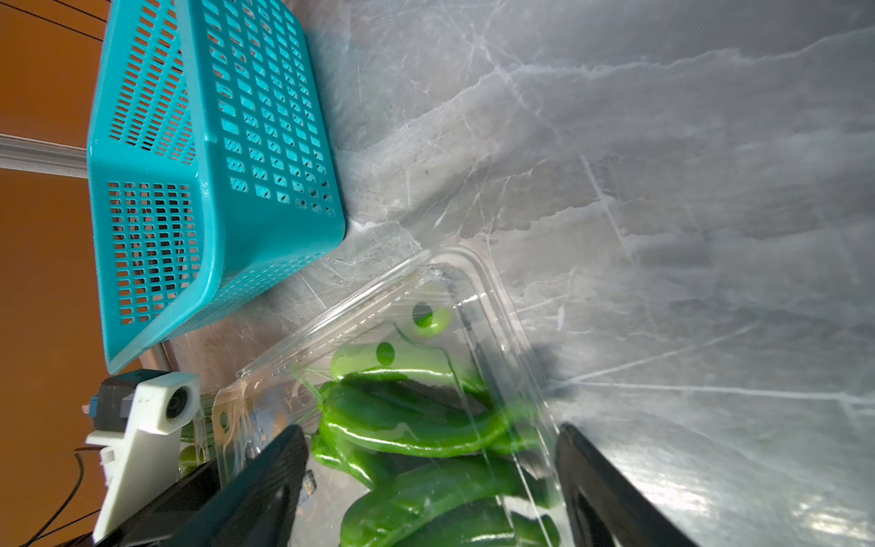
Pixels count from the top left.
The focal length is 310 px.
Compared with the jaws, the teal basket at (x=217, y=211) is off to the left.
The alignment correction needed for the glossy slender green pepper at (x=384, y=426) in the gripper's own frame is 2.4 centimeters left and 5.4 centimeters down.
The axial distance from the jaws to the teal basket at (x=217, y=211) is 7.6 centimeters.
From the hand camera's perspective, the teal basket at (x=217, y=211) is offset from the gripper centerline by 4.6 centimeters up.
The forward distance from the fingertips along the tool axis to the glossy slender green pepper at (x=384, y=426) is 4.7 centimeters.
